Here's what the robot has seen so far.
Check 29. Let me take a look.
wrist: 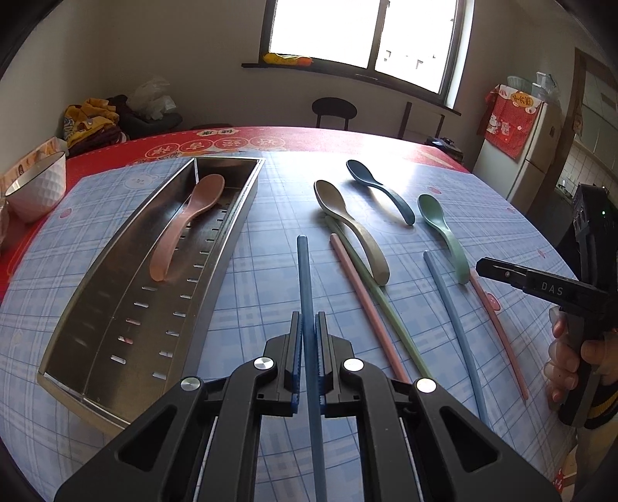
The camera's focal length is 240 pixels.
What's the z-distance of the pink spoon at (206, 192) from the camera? ~239 mm.
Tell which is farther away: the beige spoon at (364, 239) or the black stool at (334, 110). The black stool.
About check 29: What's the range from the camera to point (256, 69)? ~910 mm.
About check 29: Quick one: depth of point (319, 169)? ~354 mm.
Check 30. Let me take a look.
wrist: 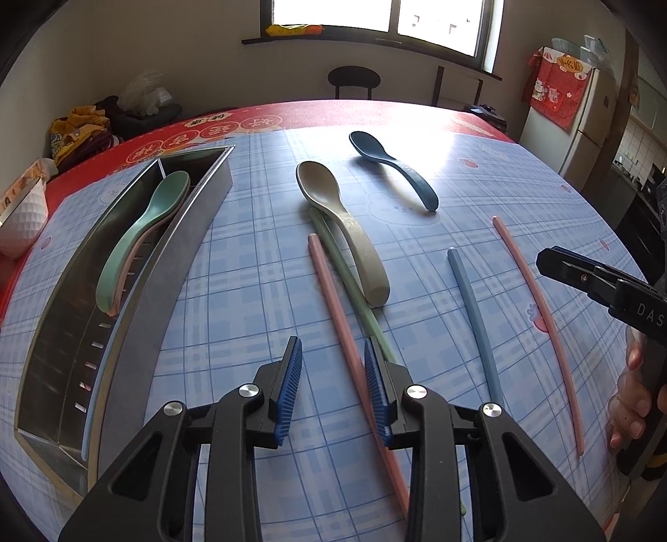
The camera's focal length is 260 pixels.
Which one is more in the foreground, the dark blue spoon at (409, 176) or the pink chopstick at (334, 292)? The pink chopstick.
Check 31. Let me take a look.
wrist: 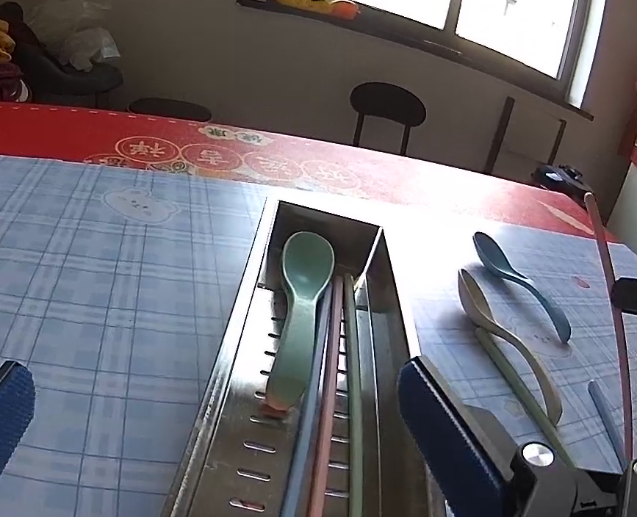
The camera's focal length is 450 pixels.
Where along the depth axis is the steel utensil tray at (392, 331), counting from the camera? ~250 mm.
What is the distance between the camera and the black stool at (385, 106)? ~1335 mm.
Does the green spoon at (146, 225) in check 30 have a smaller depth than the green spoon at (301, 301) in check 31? Yes.
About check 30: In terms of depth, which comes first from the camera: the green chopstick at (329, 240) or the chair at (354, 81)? The green chopstick.
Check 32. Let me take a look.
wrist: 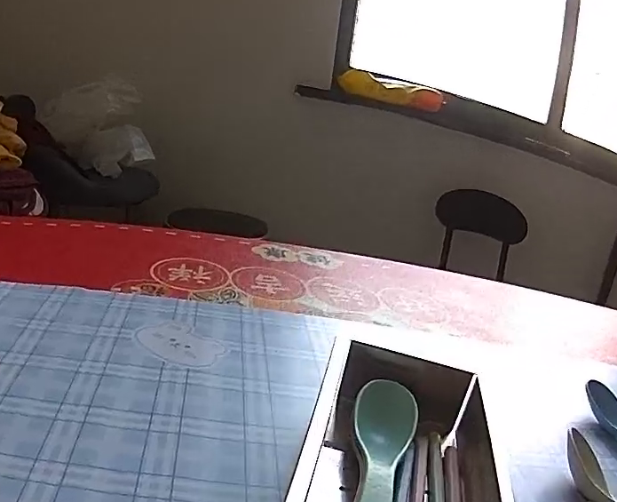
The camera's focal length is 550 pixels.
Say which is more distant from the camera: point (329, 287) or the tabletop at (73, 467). Point (329, 287).
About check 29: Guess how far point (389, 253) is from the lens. ~227 mm.
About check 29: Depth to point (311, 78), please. ~1014 mm.
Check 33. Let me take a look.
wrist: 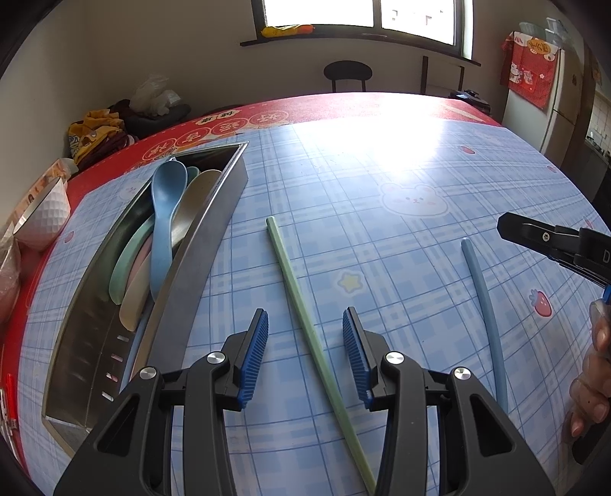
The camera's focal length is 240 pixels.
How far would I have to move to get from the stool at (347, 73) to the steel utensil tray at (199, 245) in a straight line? ~1218 mm.
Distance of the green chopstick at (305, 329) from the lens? ~124 mm.
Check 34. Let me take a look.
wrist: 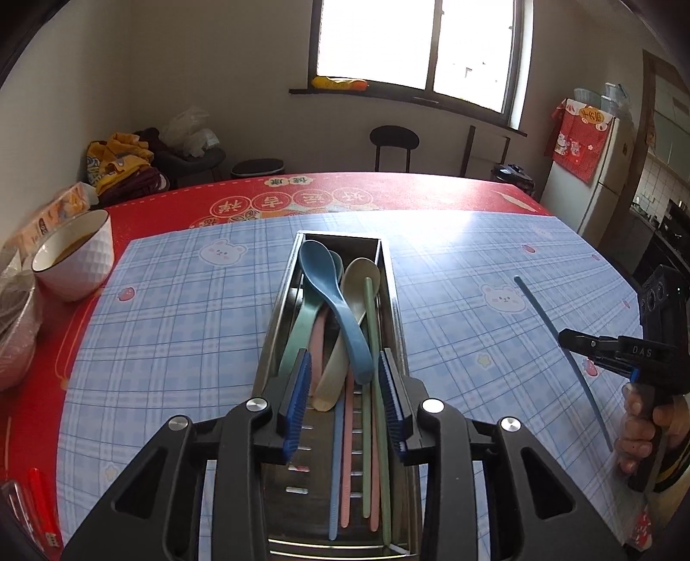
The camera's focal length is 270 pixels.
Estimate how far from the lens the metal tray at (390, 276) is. ~233 mm.
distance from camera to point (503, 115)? ~1348 mm.
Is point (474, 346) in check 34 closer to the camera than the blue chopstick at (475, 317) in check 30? No.
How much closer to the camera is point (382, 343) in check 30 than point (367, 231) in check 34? 239 mm.
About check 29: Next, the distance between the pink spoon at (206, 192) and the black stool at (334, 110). ~1154 mm.
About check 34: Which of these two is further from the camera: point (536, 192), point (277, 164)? Point (536, 192).
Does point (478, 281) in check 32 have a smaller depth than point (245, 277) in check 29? No.
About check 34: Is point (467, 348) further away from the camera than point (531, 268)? No.
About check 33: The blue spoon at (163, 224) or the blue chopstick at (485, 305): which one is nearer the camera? The blue chopstick.
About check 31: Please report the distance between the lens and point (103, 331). ~220 mm.
